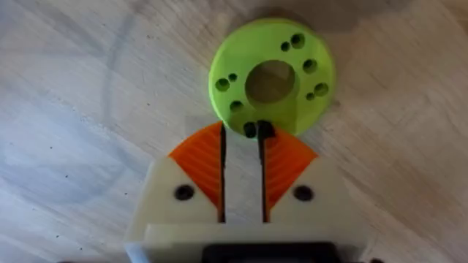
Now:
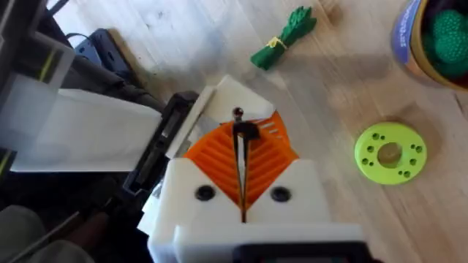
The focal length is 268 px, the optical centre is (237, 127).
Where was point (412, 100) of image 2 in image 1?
out of view
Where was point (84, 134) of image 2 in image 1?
out of view
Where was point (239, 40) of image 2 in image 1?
out of view
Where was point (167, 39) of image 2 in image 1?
out of view
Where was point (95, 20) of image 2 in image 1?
out of view
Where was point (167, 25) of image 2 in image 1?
out of view
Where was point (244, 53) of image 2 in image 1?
out of view
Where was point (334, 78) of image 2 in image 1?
out of view
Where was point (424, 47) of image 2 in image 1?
out of view
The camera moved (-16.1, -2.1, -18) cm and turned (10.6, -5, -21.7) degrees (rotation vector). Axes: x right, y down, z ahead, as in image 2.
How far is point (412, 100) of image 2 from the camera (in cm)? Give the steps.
Same point in image 1: out of view, so can't triangulate
Depth by eye ≈ 37.0 cm
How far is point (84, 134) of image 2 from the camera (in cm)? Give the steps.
Same point in image 1: out of view, so can't triangulate
Depth by eye ≈ 17.6 cm
